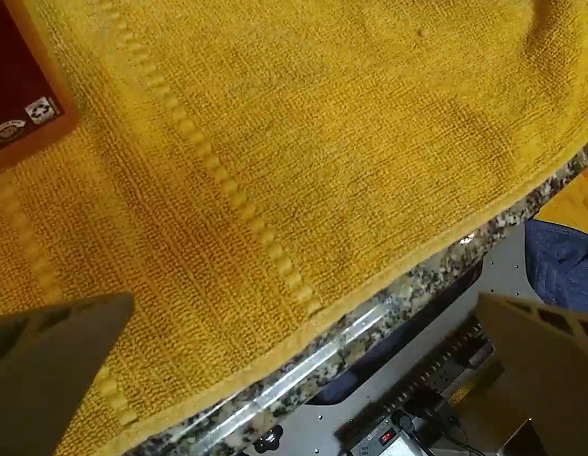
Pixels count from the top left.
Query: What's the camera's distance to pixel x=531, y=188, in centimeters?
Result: 21.7
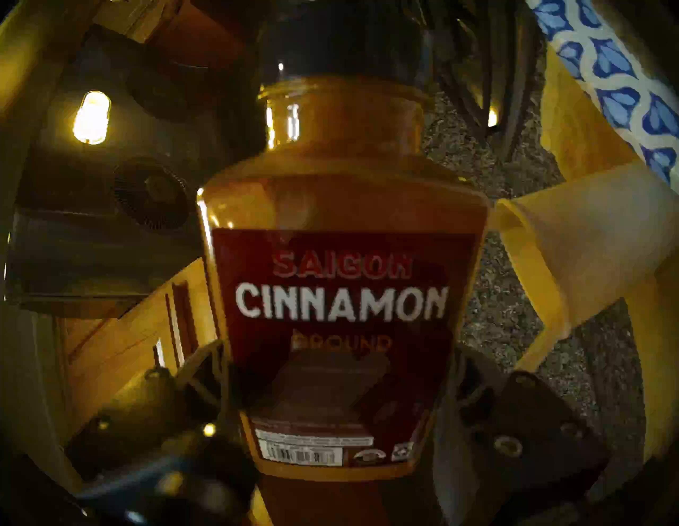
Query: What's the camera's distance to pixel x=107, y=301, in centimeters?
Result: 41.2
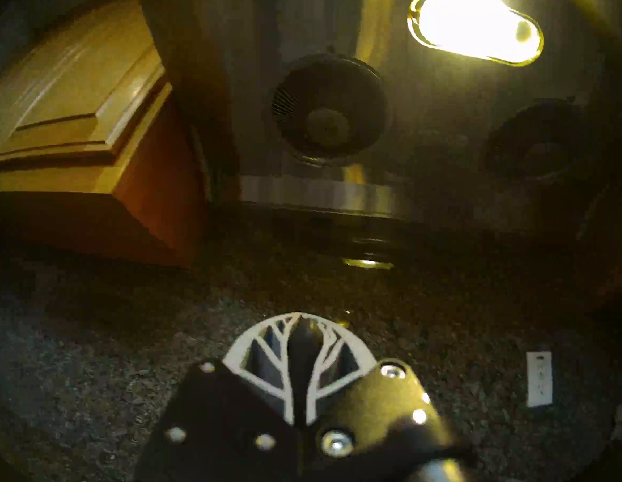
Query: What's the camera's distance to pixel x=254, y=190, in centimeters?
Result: 56.6
